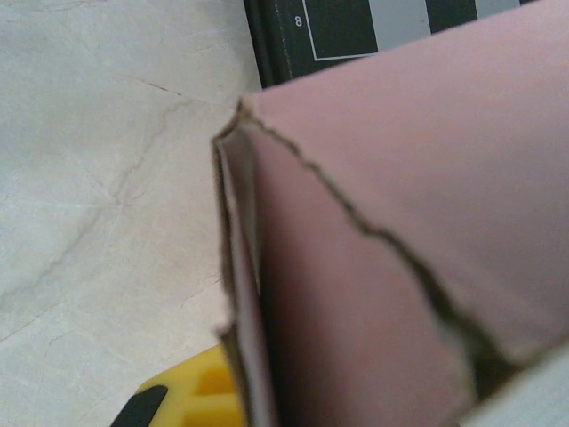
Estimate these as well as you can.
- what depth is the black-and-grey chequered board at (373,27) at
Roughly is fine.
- approximately 0.19 meters
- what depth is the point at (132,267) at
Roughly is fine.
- approximately 0.19 meters
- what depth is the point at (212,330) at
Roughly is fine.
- approximately 0.21 meters
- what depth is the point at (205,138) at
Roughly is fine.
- approximately 0.20 meters
